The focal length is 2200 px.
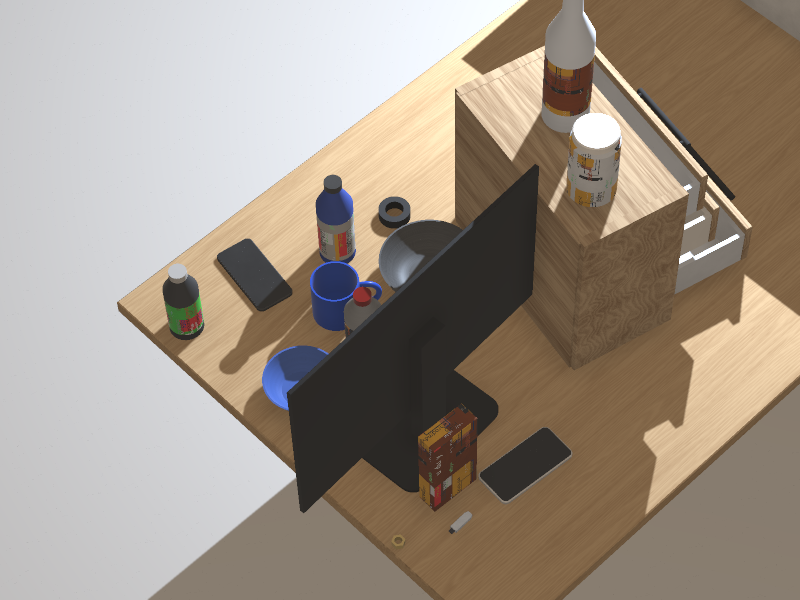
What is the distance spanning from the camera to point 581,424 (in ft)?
11.575

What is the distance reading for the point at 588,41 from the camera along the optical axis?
3.285 m

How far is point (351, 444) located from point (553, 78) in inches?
25.08

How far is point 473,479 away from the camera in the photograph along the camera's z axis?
3465 millimetres

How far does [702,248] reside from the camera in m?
3.698

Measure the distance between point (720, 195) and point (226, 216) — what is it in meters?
1.557

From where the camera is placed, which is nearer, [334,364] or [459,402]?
[334,364]

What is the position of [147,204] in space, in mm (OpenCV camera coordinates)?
(-567, -215, 4934)

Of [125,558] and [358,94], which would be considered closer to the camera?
[125,558]

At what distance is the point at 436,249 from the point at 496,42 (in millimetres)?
485

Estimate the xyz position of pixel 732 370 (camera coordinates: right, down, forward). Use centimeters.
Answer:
(54.2, 11.5, 358.2)

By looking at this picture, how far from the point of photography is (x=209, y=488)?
451.0 cm

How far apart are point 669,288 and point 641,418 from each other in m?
0.216

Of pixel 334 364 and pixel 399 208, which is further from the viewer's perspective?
pixel 399 208

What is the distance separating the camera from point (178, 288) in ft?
11.600

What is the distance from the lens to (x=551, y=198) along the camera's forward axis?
3.364 meters

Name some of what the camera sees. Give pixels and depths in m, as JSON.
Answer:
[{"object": "monitor", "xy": [415, 353], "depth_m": 3.307}]

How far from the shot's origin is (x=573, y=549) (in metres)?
3.399
